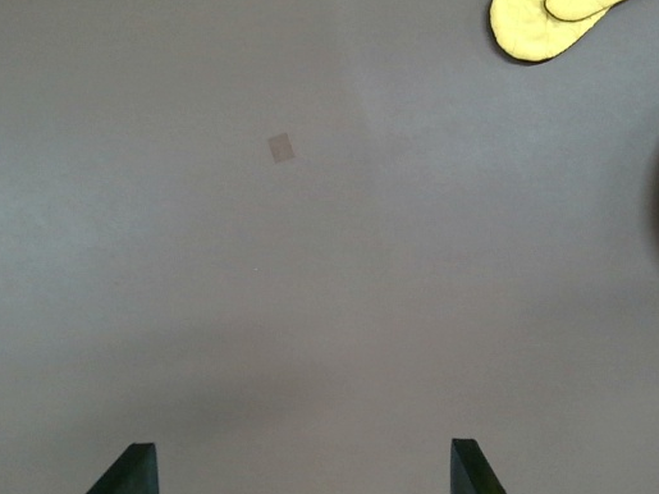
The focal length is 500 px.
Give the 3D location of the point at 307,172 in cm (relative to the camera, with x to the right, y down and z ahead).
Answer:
(-2.5, -8.5, 57.1)

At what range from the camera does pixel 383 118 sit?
0.56 metres

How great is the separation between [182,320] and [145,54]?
1.009ft

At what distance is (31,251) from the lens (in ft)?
1.93

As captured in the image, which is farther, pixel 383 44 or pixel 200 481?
pixel 200 481

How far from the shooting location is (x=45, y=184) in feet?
1.91

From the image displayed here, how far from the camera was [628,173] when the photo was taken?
560 millimetres

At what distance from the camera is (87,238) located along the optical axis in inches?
23.01

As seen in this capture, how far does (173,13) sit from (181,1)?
1.5 centimetres

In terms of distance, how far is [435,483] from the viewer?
0.59 m

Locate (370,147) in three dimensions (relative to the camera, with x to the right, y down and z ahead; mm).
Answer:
(47, -113, 568)

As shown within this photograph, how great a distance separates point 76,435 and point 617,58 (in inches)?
30.51

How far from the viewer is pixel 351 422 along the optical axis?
1.933ft

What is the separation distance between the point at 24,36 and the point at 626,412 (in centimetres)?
82.7

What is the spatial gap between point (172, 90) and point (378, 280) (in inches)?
12.62

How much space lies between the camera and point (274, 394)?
0.59m

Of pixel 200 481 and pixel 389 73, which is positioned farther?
pixel 200 481

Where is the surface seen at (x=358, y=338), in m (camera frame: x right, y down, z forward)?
(0.035, 0.108, 0.582)

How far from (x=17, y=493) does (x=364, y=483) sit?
1.417ft

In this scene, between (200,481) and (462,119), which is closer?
(462,119)

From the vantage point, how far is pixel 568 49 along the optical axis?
554 millimetres
